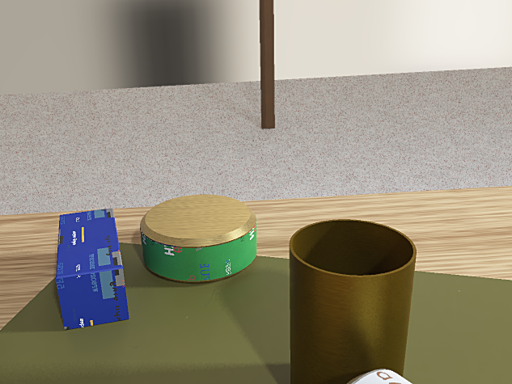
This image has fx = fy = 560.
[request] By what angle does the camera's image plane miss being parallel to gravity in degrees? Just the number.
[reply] 22
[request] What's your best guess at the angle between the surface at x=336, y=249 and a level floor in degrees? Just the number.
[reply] 89
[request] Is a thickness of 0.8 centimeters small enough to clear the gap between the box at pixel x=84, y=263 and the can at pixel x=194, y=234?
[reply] yes
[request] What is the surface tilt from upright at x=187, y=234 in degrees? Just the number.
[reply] 89
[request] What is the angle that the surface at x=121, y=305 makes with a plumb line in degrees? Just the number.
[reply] 0
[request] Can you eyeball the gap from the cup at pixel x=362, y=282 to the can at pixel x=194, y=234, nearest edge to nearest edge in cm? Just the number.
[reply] 9.9
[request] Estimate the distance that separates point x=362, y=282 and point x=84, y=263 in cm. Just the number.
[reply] 18.2
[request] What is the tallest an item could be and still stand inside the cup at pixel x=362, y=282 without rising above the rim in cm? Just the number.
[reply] 7.9
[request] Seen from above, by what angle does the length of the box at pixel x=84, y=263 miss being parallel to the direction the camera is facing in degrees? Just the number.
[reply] 17
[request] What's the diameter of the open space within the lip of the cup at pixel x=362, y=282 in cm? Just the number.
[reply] 5.2
